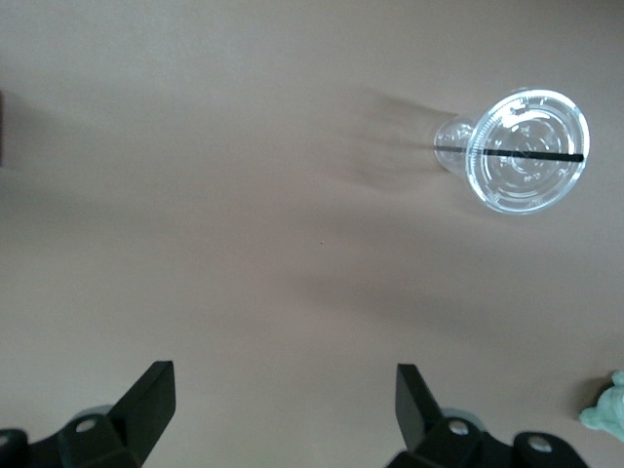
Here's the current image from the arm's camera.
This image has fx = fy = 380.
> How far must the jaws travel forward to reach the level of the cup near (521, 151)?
Around 14.9 centimetres.
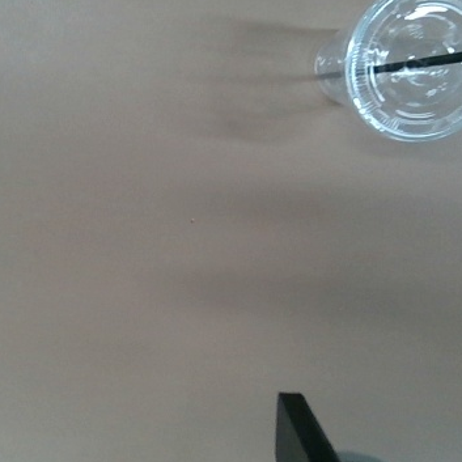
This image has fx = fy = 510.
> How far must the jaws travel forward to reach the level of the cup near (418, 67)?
Around 16.6 centimetres.
